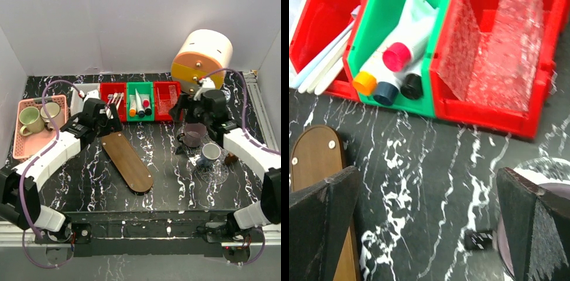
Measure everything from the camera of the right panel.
(1) Quick check: fingertips to the bins at <484, 109>, along the approach axis, how far? (in centimeters) Number only.
Solution: 12.5
(2) Which direction and how far sideways to align the fingertips with the bins at <484, 109>? (in centimeters)
Solution: 5.8 right
